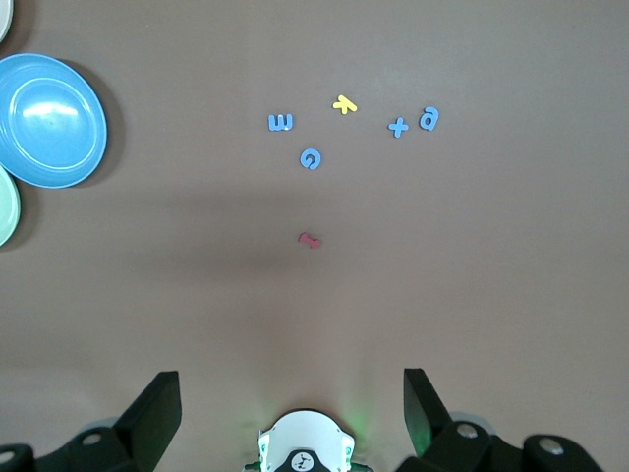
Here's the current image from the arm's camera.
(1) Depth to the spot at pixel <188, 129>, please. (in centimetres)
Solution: 60.1 centimetres
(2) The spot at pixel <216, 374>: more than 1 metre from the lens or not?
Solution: no
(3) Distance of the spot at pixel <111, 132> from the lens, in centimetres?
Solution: 60.5 centimetres
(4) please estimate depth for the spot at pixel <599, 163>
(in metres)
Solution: 0.600 metres
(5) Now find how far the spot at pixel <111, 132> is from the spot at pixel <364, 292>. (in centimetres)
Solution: 49.4 centimetres
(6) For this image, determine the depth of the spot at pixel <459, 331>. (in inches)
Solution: 27.0 inches
